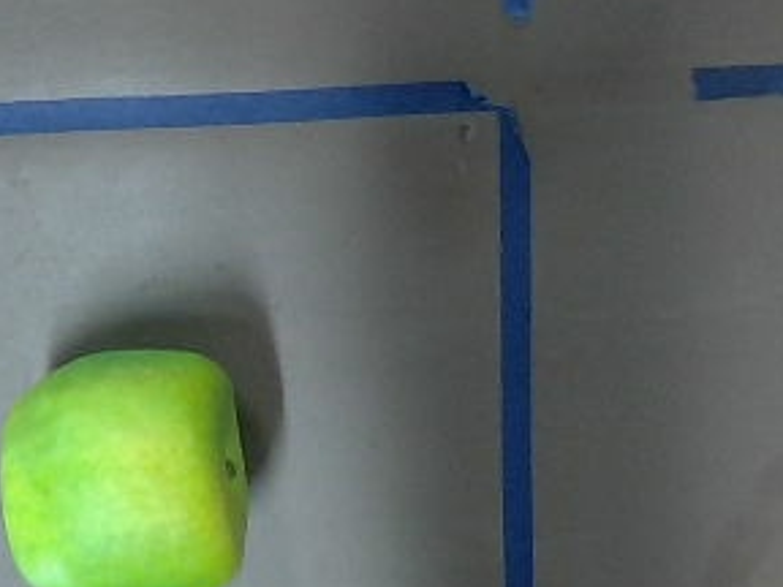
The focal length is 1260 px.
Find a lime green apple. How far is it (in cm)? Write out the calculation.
Pixel: (120, 468)
Endpoints: (1, 481), (246, 481)
Size in the image = 246 − 1 = 245 px
Physical size ≈ 7.0 cm
Distance = focal length × physical size / size in the image = 1260 × 7.0 / 245 = 36.0 cm
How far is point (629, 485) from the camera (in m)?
0.424
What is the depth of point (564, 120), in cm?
39.3
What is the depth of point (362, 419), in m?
0.418
